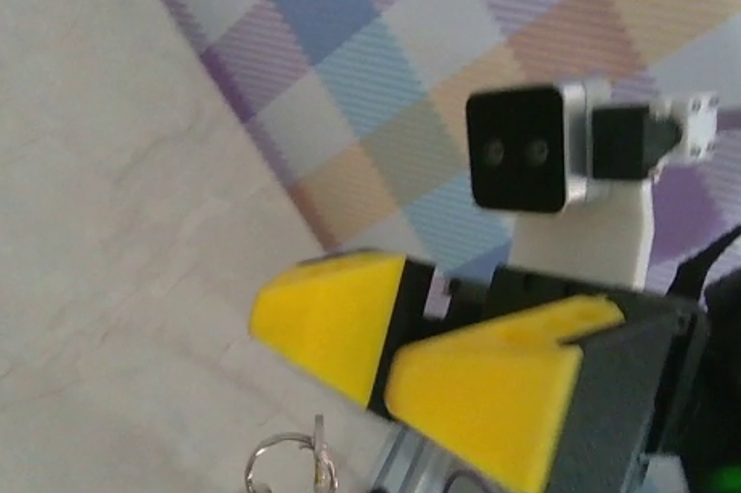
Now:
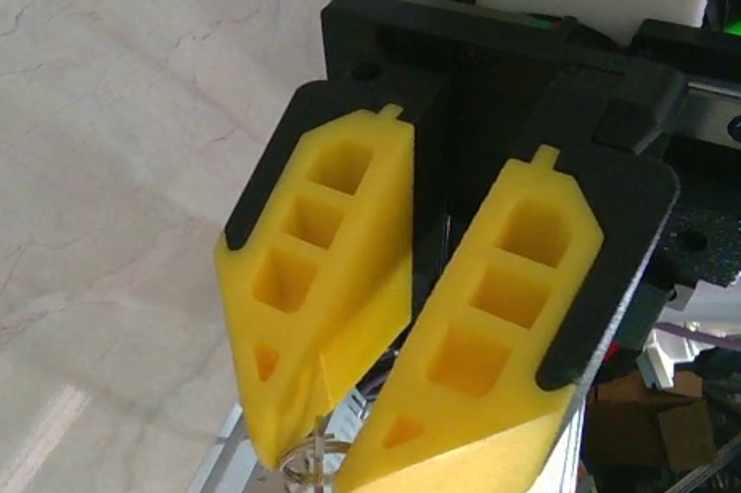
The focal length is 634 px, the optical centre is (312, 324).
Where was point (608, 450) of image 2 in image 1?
out of view
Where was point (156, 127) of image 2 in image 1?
[205, 417]
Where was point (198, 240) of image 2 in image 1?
out of view
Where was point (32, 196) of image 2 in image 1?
[96, 482]
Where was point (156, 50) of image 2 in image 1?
[210, 353]
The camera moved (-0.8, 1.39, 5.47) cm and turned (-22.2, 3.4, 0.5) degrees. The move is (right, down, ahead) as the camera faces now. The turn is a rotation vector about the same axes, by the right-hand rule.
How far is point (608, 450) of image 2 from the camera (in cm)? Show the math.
Same point in image 1: out of view, so can't triangulate
Estimated depth: about 290.5 cm
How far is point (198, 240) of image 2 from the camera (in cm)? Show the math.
Same point in image 1: out of view, so can't triangulate
Estimated depth: about 41.6 cm
